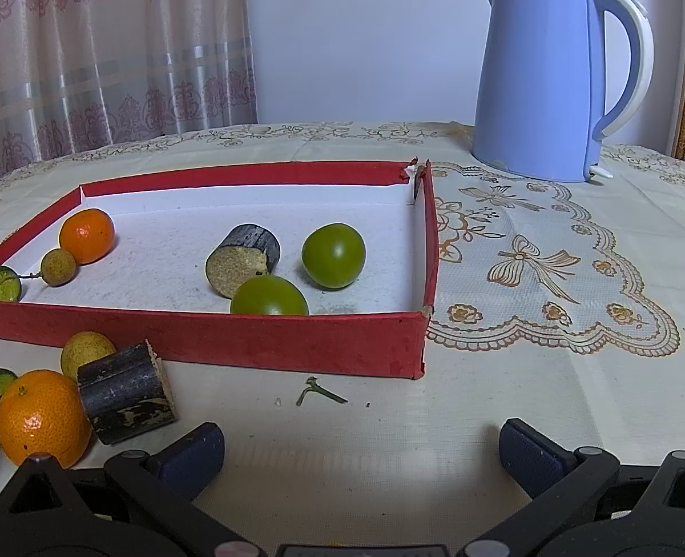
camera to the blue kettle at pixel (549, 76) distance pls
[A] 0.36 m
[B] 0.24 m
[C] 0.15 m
[A]
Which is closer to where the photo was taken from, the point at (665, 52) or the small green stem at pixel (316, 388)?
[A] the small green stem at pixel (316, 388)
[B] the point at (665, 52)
[A]
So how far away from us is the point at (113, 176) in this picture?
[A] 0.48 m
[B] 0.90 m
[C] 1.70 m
[A]
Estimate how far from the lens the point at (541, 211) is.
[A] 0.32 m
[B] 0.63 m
[A]
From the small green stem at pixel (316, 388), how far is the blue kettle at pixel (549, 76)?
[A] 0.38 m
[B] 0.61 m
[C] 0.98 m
[A]
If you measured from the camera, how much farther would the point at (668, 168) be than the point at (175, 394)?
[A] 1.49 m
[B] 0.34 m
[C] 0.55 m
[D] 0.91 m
[B]
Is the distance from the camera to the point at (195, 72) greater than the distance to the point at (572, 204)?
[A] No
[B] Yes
[B]
